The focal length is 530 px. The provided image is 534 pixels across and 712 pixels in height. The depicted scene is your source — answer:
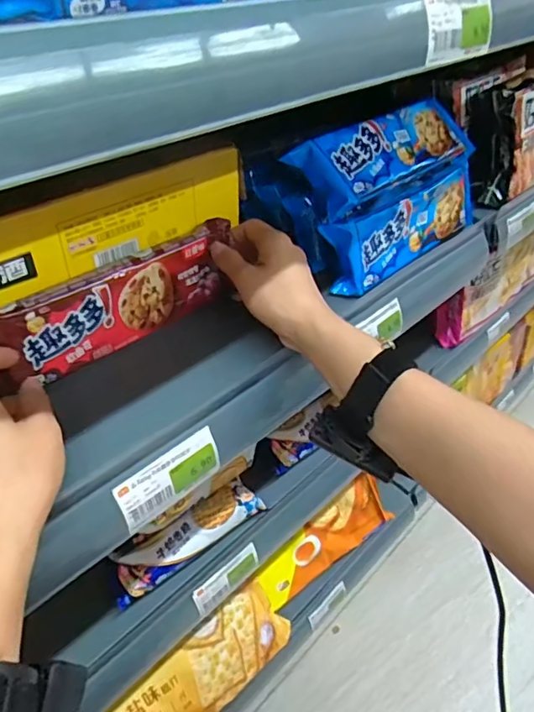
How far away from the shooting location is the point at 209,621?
25.88 inches

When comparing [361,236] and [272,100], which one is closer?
[272,100]

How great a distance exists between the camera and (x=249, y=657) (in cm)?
66.8

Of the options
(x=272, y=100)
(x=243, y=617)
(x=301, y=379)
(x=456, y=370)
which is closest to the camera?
(x=272, y=100)

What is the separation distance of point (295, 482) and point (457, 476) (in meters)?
0.305

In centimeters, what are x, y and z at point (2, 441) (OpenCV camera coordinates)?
(-14.1, 4.5, 28.2)

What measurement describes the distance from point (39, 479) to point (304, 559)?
0.558 m

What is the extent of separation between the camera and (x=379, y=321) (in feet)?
1.633

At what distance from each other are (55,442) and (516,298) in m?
0.823

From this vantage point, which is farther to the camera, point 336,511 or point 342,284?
point 336,511

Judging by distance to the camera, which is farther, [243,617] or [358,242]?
[243,617]

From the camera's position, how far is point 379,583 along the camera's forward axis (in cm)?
95.6

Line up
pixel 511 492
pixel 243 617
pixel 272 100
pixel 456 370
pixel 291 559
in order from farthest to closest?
pixel 456 370 → pixel 291 559 → pixel 243 617 → pixel 511 492 → pixel 272 100

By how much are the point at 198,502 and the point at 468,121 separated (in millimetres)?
521

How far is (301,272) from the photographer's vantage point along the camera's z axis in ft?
1.352

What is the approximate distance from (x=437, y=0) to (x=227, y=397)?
0.958ft

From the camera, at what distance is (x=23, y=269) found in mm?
369

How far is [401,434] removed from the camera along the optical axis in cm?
34.3

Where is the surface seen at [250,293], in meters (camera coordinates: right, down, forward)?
(-0.012, -0.048, 0.404)

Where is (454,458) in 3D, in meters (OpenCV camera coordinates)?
(0.113, 0.062, 0.319)

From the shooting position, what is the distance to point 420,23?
31.3 cm

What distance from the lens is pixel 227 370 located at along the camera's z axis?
416 millimetres

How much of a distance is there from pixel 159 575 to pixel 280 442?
7.66 inches
